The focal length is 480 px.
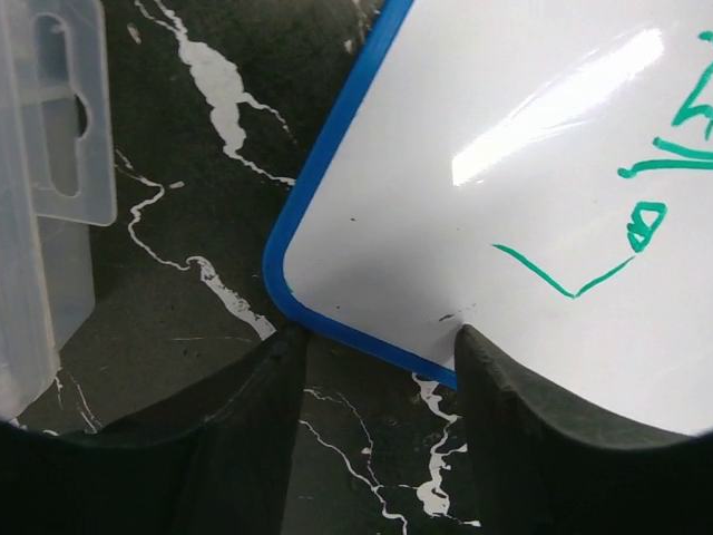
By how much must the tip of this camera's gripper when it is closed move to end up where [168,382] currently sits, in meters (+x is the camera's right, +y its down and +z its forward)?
(-0.067, 0.018, 0.010)

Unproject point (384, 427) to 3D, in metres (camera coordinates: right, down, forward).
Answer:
(0.010, 0.057, 0.170)

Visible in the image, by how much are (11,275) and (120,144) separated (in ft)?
0.146

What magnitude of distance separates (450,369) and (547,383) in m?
0.068

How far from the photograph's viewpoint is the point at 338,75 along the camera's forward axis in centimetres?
12.1

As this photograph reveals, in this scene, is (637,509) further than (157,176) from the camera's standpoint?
No

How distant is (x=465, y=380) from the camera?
121 mm

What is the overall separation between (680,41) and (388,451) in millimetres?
155

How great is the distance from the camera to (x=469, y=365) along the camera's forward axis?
0.113 metres

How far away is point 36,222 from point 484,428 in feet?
0.327

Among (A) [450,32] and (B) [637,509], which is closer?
(B) [637,509]

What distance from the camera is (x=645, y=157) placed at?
0.129 metres

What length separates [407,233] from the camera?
0.138 metres

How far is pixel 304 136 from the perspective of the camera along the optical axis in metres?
0.127

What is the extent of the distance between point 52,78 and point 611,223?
0.140 m

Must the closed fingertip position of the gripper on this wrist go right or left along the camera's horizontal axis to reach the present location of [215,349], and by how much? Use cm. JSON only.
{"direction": "left", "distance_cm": 5.1}

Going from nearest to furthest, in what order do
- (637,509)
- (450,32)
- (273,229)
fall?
(637,509) → (450,32) → (273,229)

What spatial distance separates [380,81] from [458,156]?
0.028 meters

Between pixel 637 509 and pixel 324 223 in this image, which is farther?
pixel 324 223

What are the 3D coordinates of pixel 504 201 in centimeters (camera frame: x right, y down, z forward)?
(4.2, -1.9, 13.5)

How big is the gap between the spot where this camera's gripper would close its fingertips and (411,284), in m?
0.018

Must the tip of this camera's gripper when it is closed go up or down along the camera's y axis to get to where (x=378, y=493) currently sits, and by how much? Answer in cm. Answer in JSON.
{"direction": "down", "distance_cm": 6.8}

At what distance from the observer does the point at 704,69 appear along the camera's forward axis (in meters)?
0.120

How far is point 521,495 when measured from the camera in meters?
0.071

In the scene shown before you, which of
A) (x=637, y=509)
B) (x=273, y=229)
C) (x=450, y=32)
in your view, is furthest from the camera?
(x=273, y=229)

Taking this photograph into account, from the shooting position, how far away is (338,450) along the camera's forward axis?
17.4 centimetres

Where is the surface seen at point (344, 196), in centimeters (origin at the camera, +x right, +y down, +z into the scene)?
(-0.3, -2.0, 13.4)
